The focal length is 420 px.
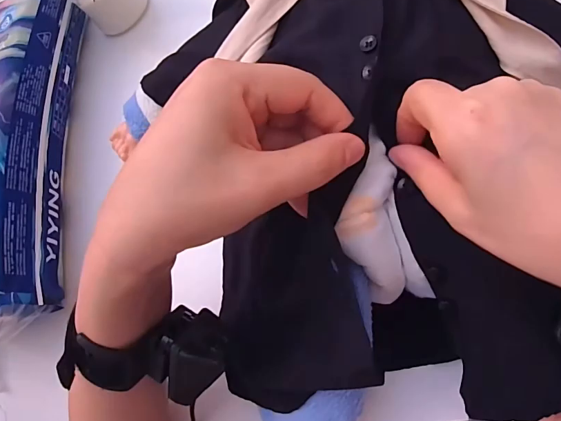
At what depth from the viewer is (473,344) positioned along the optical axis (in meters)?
0.202

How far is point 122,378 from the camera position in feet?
0.650

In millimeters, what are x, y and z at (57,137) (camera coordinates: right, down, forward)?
(-227, -72, 378)

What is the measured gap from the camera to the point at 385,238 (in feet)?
0.688

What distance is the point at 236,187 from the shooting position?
0.515 feet

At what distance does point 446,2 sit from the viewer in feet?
0.729

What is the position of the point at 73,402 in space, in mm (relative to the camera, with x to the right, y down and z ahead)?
(-146, 122, 237)

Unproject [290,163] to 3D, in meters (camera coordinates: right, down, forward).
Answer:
(0.004, -0.018, 0.167)

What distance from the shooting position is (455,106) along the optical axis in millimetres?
144

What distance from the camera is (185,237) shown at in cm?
16.2

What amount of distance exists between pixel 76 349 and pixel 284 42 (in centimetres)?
21.3

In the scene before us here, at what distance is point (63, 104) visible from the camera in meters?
0.390

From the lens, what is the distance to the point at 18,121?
0.326m
